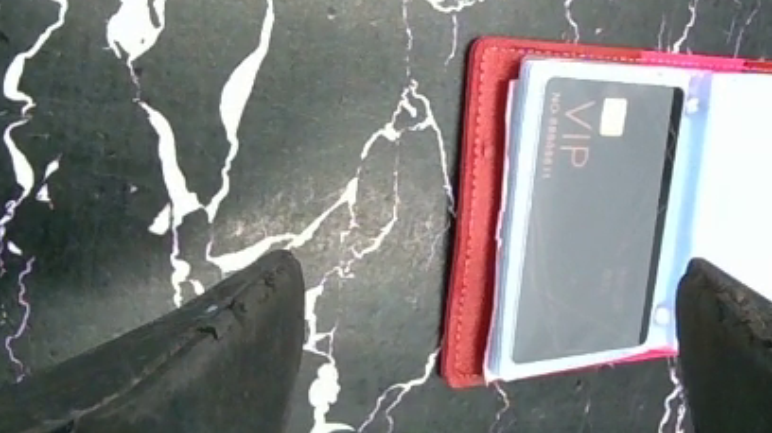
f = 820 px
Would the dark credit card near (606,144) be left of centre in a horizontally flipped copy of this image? Yes.
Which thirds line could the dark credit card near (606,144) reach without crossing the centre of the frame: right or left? Right.
